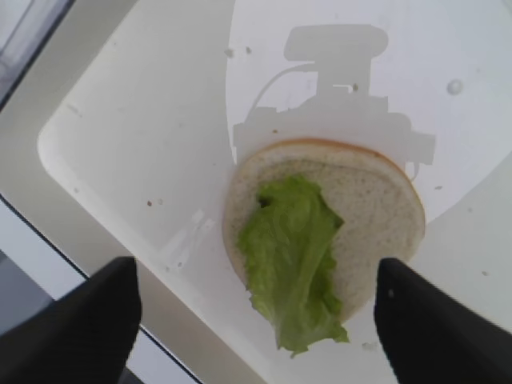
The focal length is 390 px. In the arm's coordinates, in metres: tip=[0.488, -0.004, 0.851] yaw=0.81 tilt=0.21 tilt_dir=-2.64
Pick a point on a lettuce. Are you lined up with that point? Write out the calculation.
Lettuce: at (285, 240)
Where the gripper would land: (279, 223)
Offset right in the image ~ 0.003 m
Offset up in the image ~ -0.007 m
Image right, in the arm's axes = (cos(yaw), sin(yaw)) = (cos(0.81), sin(0.81)) = (0.689, 0.724)
Image up, in the arm's axes = (-sin(yaw), cos(yaw)) = (-0.724, 0.689)
Move = offset right * image right + offset up * image up = 0.003 * (0.689, 0.724) + (-0.007) * (-0.724, 0.689) = (0.007, -0.003) m
New position = tip + move = (0.488, -0.004) + (0.007, -0.003) = (0.495, -0.007) m
Distance to move = sqrt(0.007**2 + (-0.003)**2) = 0.008 m
Lined up (within 0.02 m)? 0.008 < 0.02, so yes
